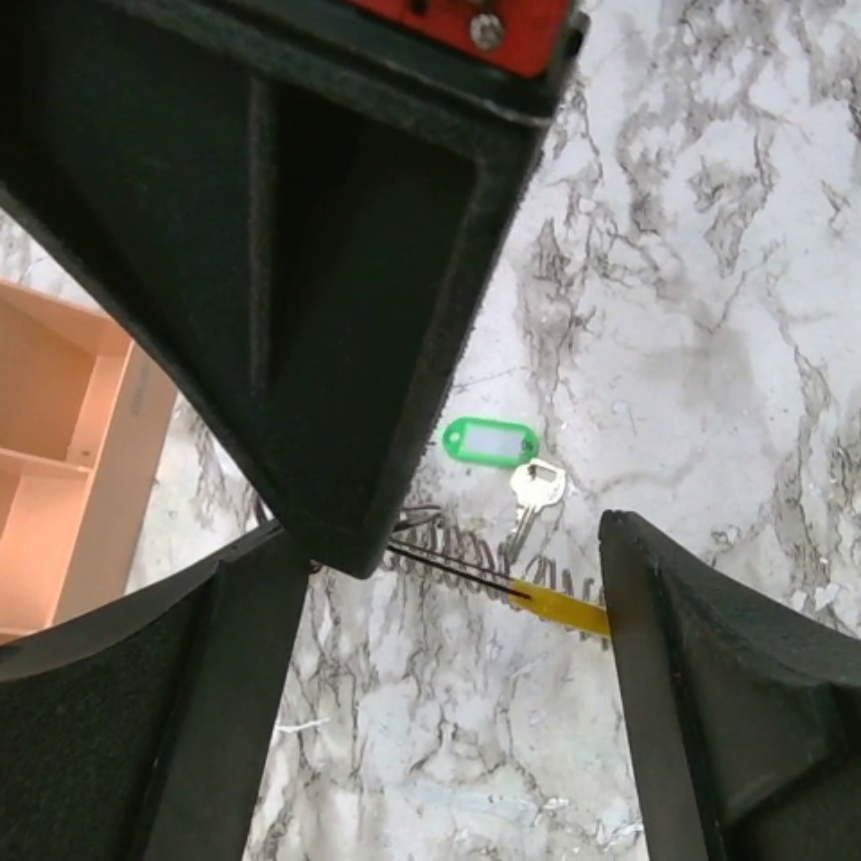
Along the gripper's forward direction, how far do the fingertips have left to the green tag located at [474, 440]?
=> Still 144 millimeters.
